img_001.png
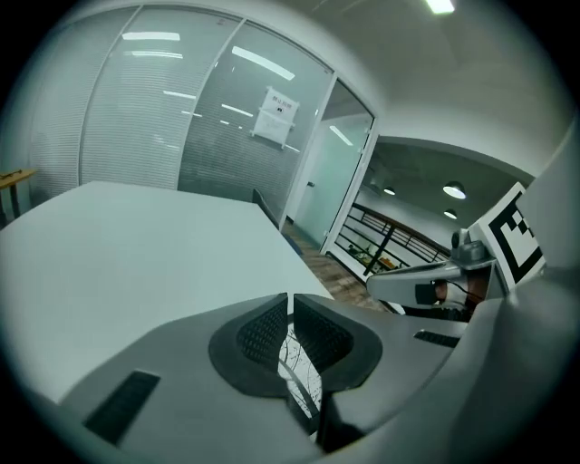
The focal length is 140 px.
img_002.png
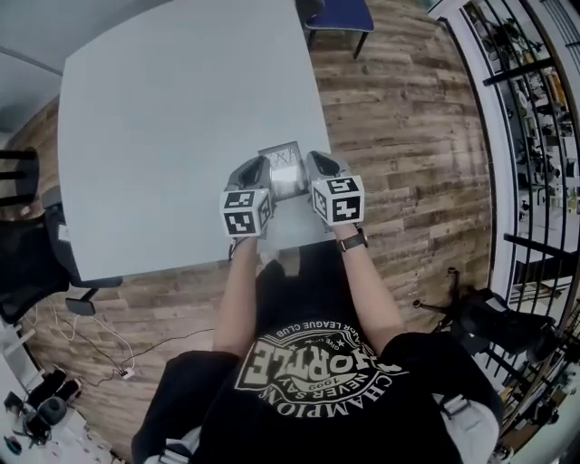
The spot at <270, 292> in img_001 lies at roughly 26cm from the camera.
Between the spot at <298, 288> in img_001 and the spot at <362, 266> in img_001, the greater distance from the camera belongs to the spot at <362, 266> in img_001.
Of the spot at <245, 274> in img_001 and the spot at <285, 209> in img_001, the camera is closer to the spot at <245, 274> in img_001.
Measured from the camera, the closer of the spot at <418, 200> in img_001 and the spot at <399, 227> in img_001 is the spot at <399, 227> in img_001.
